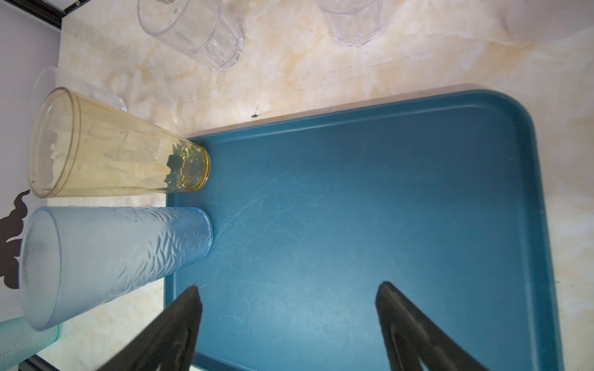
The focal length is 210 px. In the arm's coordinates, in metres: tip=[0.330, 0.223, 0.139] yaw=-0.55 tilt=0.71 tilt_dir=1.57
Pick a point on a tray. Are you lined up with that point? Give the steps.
Tray: pixel (345, 201)
Spot straight below the gripper: (341, 249)
Error right in the picture ~ 0.004 m
Error up in the picture ~ 0.045 m
Picture right, in the arm's axes = (cos(yaw), sin(yaw)) = (cos(-0.55), sin(-0.55)) = (0.853, -0.523)
Picture up, in the arm's axes = (-sin(yaw), cos(yaw)) = (0.523, 0.853)
Move = error right * picture right + error up * picture up = 0.004 * (0.853, -0.523) + 0.045 * (0.523, 0.853) = (0.027, 0.036) m
Goal = tip + move = (0.330, 0.223) + (0.027, 0.036) = (0.357, 0.259) m
Distance to move = sqrt(0.027**2 + 0.036**2) = 0.045 m
Lined up (within 0.02 m)? 0.045 >= 0.02, so no
